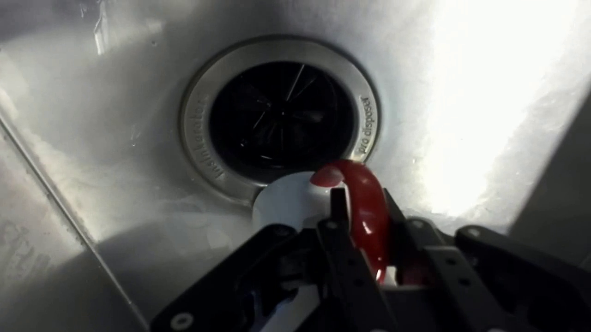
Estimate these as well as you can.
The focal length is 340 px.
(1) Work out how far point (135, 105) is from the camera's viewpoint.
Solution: About 178 mm.
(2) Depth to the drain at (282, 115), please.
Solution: Its depth is about 215 mm.
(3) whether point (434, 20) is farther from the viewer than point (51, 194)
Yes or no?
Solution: no
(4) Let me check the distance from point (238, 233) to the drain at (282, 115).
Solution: Looks like 95 mm.
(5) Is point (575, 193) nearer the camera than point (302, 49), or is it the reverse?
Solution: Point (302, 49) is nearer the lens.
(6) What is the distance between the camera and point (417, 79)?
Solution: About 184 mm from the camera.
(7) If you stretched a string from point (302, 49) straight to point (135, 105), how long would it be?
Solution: About 92 mm, straight-line.
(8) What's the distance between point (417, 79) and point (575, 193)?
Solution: Approximately 173 mm.
